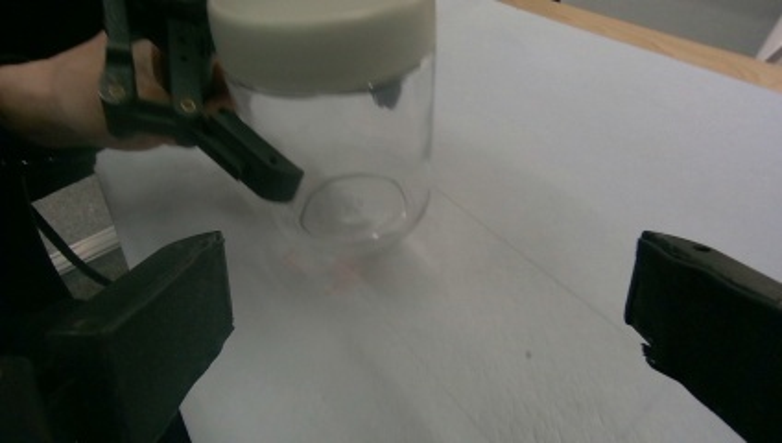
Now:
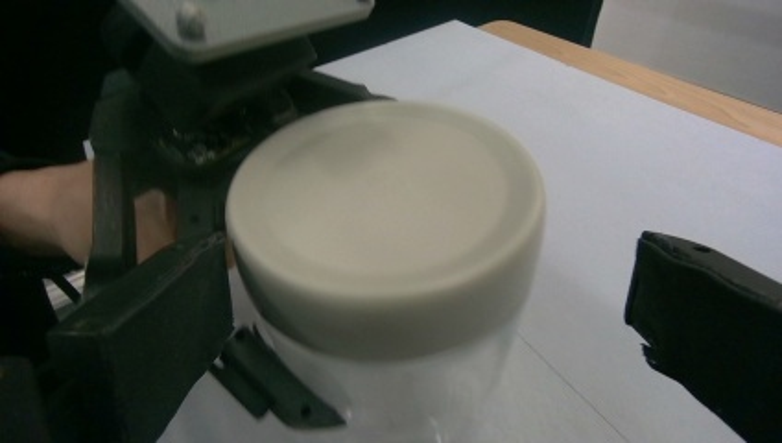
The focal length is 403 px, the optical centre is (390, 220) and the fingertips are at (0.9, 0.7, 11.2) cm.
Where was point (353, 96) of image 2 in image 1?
out of view
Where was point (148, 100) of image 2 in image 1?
out of view
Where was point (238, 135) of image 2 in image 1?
out of view
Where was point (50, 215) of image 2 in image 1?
[51, 88]
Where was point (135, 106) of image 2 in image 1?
out of view
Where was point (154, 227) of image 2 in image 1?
[146, 80]
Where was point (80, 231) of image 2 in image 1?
[82, 95]
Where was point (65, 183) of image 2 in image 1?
[61, 63]
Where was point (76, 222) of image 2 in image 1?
[78, 87]
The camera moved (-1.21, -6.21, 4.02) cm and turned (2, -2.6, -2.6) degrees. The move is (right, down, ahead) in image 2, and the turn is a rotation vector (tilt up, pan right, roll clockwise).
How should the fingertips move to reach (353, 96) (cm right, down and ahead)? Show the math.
In image 1: out of view, so can't triangulate
Depth ≈ 15.6 cm
Right of the camera = (x - centre x) · depth / focal length = (353 - 390) · 15.6 / 403 = -1.4 cm
Down from the camera = (y - centre y) · depth / focal length = (96 - 220) · 15.6 / 403 = -4.8 cm
Offset = (right, down, depth) - fingertips = (-1.4, -4.8, 15.6) - (0.9, 0.7, 11.2) = (-2.3, -5.5, 4.4) cm
Would closing now pinch that exact spot? no
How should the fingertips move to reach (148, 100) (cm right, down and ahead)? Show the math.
In image 1: out of view, so can't triangulate
Depth ≈ 12.0 cm
Right of the camera = (x - centre x) · depth / focal length = (148 - 390) · 12.0 / 403 = -7.2 cm
Down from the camera = (y - centre y) · depth / focal length = (100 - 220) · 12.0 / 403 = -3.6 cm
Offset = (right, down, depth) - fingertips = (-7.2, -3.6, 12.0) - (0.9, 0.7, 11.2) = (-8.1, -4.3, 0.8) cm
Would closing now pinch that exact spot? no
